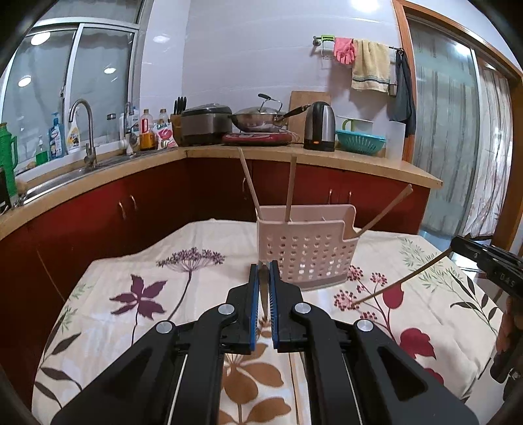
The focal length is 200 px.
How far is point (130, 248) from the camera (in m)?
0.666
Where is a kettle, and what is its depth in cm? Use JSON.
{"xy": [320, 123], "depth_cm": 76.2}
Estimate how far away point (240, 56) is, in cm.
107.7
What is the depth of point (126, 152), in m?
0.976
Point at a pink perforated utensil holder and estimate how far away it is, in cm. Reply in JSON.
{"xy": [313, 254], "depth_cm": 32.2}
